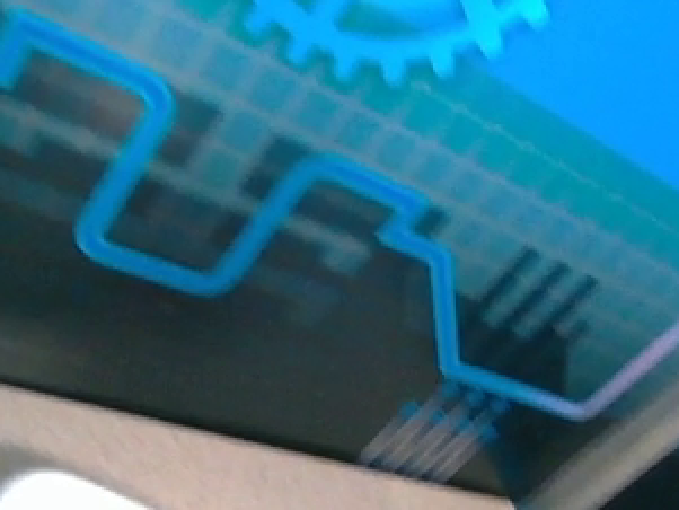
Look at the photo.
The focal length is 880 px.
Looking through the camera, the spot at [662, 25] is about 64.6 cm away.
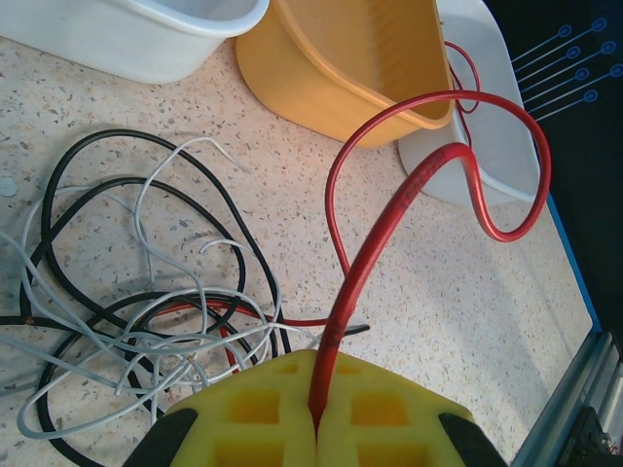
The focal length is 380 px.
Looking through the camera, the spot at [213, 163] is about 21.4 cm away.
